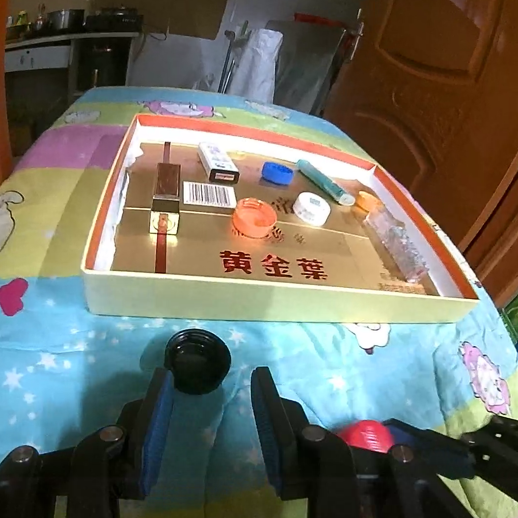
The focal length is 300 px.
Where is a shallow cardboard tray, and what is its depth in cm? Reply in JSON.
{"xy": [267, 296], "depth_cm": 14.7}
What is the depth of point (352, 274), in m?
0.212
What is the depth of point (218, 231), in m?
0.204
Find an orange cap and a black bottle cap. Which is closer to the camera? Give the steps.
Orange cap: pixel (254, 216), depth ~ 20.9 cm
Black bottle cap: pixel (197, 360), depth ~ 13.9 cm
Depths: 13.9 < 20.9
Closer: black bottle cap
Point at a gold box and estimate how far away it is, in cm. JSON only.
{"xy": [165, 198], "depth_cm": 18.6}
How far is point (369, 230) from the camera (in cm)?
25.6
